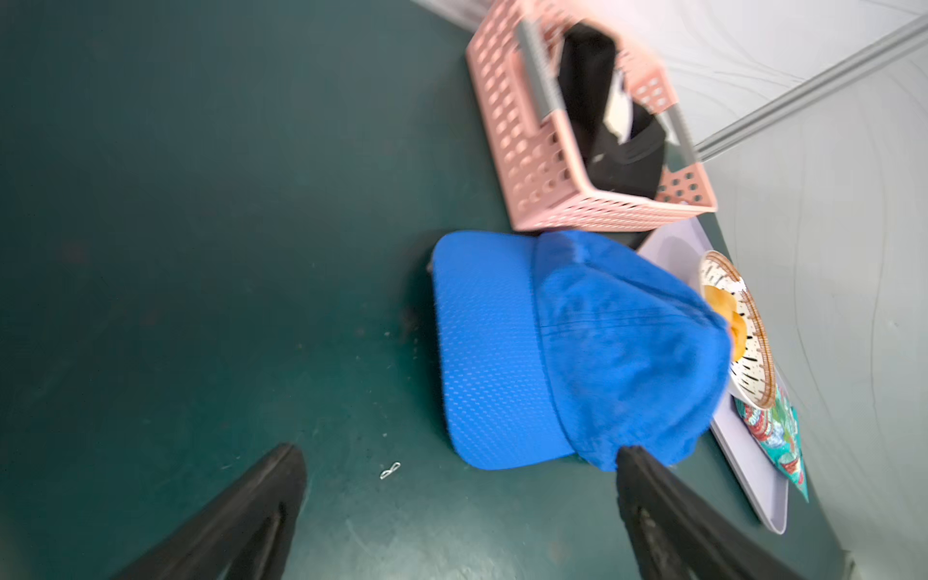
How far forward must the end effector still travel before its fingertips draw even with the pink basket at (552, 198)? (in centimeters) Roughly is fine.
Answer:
Approximately 19 cm
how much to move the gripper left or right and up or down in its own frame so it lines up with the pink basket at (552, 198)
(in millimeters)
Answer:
Right: 74 mm and up: 27 mm
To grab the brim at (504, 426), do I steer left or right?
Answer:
Right
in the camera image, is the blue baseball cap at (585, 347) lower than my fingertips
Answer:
No
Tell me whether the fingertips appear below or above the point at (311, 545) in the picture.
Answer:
Above
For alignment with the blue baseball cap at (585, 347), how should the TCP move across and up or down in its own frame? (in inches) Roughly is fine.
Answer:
Right: 3 in and down: 2 in
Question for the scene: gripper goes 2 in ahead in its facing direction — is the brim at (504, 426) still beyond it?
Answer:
Yes
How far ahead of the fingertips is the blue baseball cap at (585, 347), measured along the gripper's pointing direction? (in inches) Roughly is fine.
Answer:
Approximately 5 in
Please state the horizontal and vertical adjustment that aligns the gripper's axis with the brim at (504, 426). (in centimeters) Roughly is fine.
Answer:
Right: 3 cm and down: 8 cm
